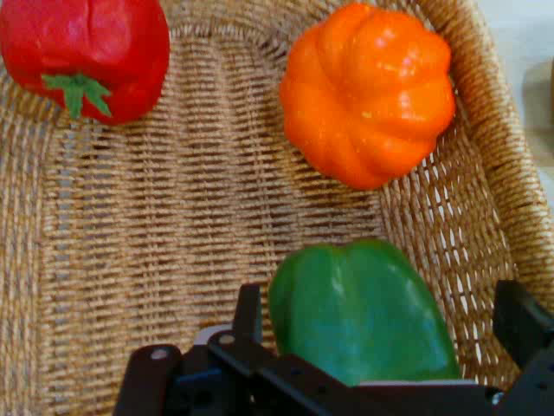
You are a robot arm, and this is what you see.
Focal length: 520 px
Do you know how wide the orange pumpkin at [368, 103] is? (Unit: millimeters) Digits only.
78

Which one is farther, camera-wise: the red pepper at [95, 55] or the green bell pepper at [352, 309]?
red pepper

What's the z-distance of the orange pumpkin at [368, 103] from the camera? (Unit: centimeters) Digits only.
22.2

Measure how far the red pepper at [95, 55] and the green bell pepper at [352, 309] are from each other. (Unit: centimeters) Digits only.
15.3

